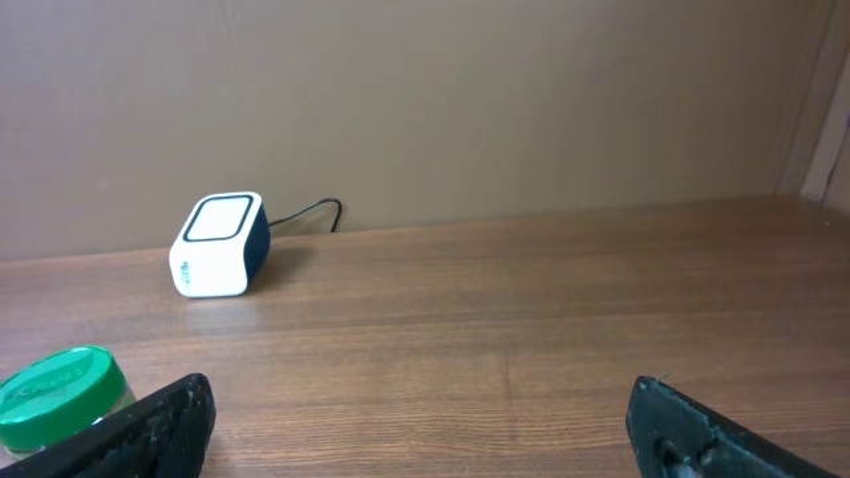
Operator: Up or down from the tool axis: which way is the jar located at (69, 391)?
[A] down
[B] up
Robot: A
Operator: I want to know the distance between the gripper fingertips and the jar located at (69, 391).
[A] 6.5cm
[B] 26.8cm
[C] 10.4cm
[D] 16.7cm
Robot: B
